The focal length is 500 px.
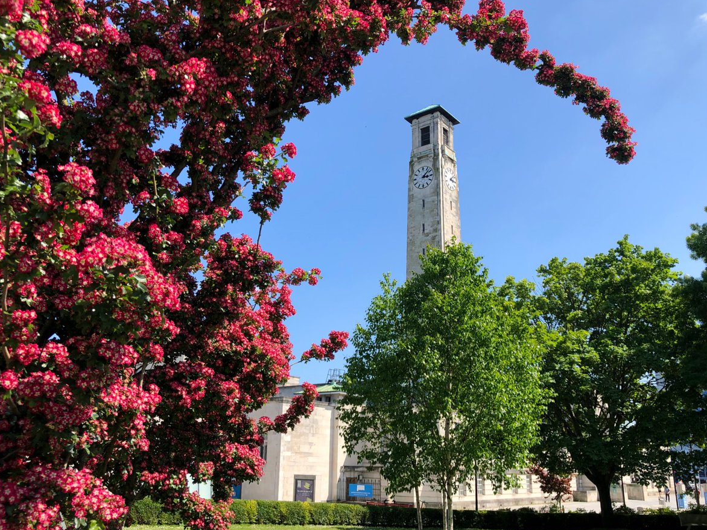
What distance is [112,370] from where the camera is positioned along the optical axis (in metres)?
5.11

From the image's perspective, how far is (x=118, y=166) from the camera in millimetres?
5880

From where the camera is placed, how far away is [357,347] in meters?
22.2

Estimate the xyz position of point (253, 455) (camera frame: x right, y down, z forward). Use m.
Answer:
(-1.81, 3.43, 9.07)

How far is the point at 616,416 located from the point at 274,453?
899 inches

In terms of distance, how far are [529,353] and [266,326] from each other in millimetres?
15062

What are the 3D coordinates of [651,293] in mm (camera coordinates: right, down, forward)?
(16752, 1628, 28275)

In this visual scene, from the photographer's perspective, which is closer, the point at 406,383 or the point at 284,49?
the point at 284,49

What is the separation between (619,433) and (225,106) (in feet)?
93.0

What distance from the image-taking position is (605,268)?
101ft

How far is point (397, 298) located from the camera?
77.3 feet

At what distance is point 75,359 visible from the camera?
16.7 ft

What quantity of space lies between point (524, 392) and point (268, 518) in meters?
18.2

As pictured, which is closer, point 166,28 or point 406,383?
point 166,28

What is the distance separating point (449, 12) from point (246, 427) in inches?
321

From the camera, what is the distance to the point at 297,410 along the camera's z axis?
32.5ft

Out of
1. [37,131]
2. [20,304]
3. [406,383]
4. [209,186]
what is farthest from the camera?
[406,383]

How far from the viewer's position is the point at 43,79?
18.2ft

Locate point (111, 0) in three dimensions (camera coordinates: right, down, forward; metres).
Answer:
(-3.02, -3.30, 6.28)

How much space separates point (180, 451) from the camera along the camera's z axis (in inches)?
303

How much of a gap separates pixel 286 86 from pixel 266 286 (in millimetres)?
3264

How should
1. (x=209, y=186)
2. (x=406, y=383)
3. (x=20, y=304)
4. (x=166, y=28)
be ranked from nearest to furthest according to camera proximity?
(x=20, y=304) → (x=166, y=28) → (x=209, y=186) → (x=406, y=383)

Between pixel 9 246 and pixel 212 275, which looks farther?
pixel 212 275
